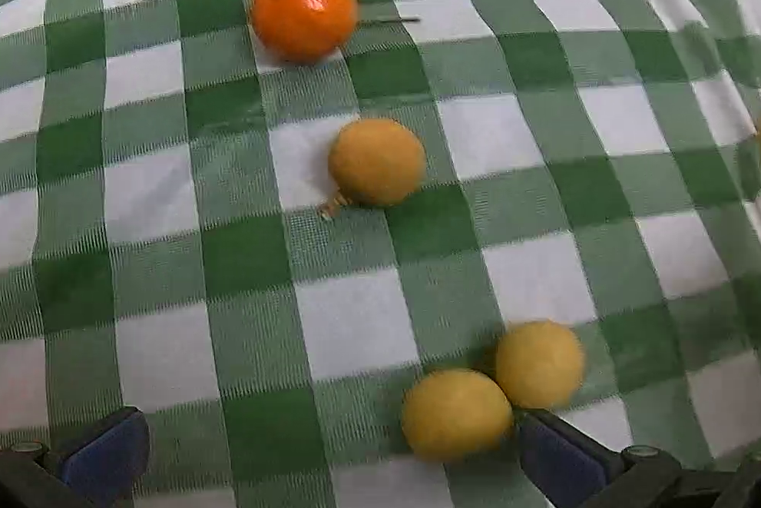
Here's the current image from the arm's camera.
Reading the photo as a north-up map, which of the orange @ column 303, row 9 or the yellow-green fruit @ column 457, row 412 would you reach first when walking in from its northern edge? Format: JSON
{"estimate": "the orange"}
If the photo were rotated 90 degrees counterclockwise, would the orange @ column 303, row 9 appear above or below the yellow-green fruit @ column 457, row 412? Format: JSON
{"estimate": "below"}
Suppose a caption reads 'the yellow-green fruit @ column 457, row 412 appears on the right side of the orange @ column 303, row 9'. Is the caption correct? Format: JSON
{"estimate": "yes"}
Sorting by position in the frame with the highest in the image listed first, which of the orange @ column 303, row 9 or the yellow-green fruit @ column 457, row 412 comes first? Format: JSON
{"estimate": "the orange"}
